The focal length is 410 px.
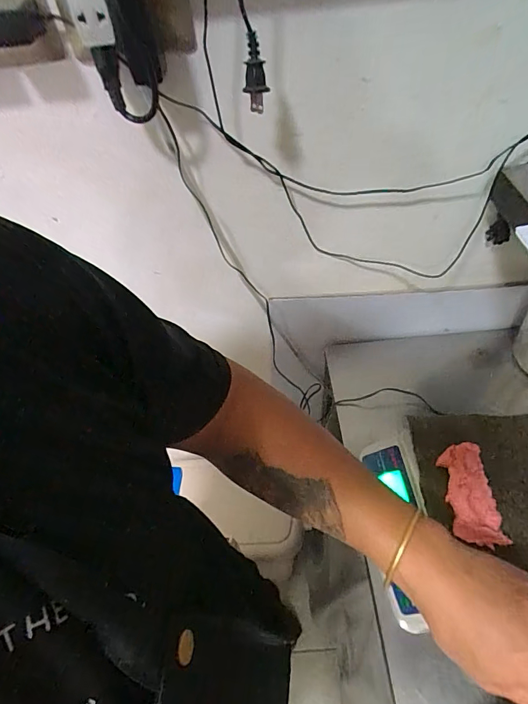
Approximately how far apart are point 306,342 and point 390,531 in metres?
0.43

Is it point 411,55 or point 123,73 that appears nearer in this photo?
point 411,55

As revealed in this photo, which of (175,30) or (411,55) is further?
(175,30)

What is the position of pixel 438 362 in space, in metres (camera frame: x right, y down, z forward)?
(0.295, 0.018, 0.698)

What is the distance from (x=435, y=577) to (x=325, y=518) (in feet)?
0.29

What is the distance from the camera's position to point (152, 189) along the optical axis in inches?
20.19

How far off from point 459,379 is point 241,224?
1.442ft

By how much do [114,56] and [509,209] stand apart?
0.49m

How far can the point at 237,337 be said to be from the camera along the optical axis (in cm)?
67.7

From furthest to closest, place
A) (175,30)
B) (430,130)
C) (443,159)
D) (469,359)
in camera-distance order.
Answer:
(469,359) > (443,159) > (430,130) > (175,30)

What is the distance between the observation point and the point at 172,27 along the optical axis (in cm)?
37.9

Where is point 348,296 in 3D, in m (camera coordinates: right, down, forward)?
(0.133, -0.088, 0.653)

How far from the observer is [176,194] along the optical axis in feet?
1.68

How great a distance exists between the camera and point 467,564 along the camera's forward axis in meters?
0.30

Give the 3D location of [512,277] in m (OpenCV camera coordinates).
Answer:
(0.389, -0.117, 0.645)

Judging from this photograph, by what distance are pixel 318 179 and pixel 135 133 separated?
0.24 metres

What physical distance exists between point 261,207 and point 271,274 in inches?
4.35

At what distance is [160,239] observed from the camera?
22.31 inches

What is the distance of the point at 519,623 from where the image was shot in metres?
0.27

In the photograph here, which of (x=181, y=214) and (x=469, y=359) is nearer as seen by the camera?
(x=181, y=214)

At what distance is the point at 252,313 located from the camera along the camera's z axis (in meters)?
0.63

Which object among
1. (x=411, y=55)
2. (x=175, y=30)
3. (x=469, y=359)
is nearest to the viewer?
(x=411, y=55)

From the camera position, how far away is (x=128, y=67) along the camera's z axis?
39.1 cm
